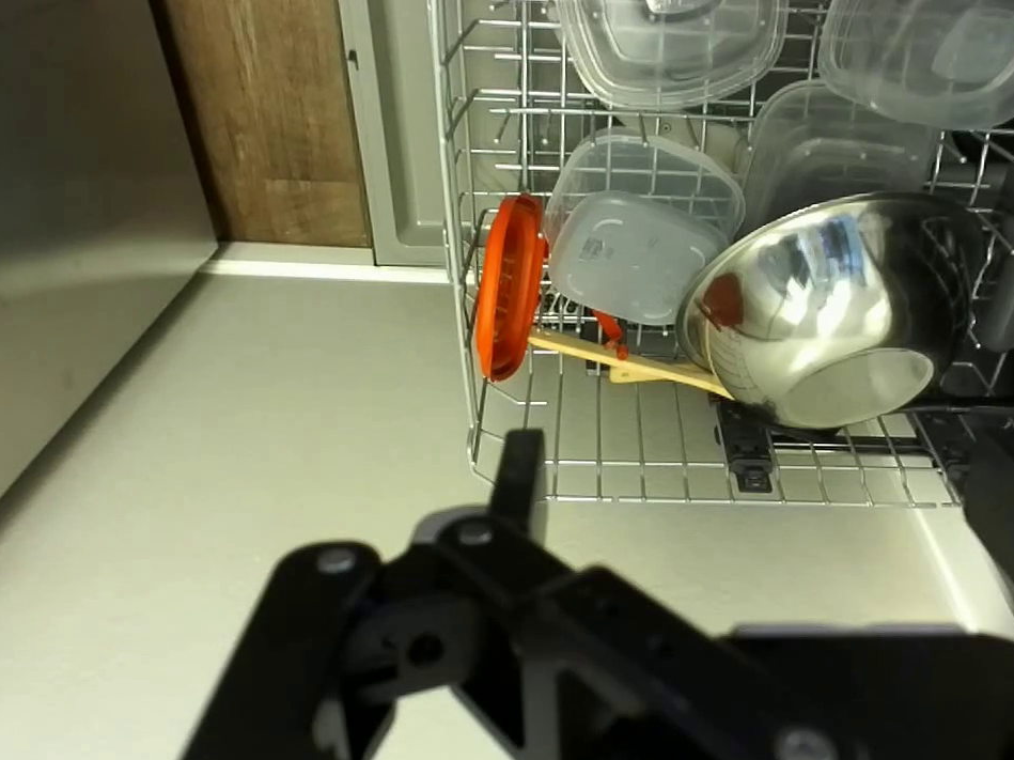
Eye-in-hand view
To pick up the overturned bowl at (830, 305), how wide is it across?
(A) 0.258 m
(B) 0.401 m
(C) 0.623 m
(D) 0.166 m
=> (A)
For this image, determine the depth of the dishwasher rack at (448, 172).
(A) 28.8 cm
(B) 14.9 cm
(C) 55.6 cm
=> (C)
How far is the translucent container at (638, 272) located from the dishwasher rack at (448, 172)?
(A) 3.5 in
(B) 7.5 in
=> (B)
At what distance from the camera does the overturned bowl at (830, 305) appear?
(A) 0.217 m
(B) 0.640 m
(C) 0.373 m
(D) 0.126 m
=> (B)
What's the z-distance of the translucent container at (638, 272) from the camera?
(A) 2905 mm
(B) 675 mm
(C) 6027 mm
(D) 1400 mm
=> (B)
